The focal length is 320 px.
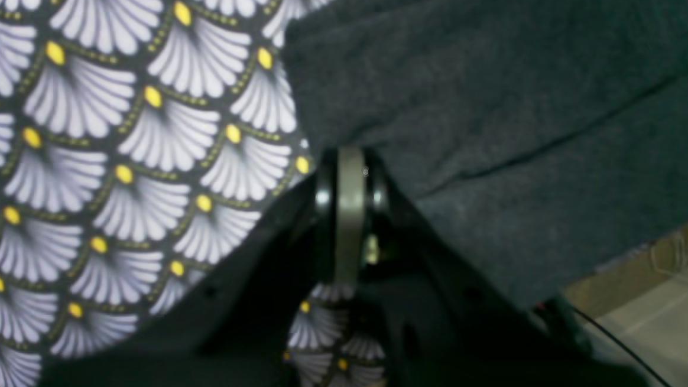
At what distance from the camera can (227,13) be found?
0.327 feet

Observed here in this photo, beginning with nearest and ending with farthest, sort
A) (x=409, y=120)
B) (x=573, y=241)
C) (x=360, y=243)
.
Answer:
(x=360, y=243) < (x=409, y=120) < (x=573, y=241)

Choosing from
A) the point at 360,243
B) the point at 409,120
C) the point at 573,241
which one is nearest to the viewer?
the point at 360,243

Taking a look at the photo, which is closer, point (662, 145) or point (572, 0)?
point (572, 0)

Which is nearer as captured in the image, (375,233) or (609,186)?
(375,233)

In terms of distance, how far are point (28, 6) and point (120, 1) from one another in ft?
0.081

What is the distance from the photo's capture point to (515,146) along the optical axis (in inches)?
4.87

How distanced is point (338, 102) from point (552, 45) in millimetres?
82

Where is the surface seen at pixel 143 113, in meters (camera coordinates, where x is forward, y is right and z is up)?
(0.103, -0.065, 0.026)

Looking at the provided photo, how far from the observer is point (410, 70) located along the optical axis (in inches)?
4.46

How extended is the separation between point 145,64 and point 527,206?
0.148m

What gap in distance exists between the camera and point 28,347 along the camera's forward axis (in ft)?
0.379

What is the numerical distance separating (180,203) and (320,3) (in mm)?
83

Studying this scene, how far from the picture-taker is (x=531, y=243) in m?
0.135

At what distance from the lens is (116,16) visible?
0.307ft

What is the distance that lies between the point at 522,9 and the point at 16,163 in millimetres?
175

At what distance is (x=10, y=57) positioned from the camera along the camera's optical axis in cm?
9.1

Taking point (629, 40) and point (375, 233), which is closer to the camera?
point (375, 233)

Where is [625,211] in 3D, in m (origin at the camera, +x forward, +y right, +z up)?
(0.139, 0.123, -0.008)

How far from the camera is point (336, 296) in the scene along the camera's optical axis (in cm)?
13.6

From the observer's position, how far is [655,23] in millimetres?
120

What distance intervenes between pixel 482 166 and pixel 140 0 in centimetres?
12.7

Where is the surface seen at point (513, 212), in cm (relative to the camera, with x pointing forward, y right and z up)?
(13.1, 6.9, -0.8)
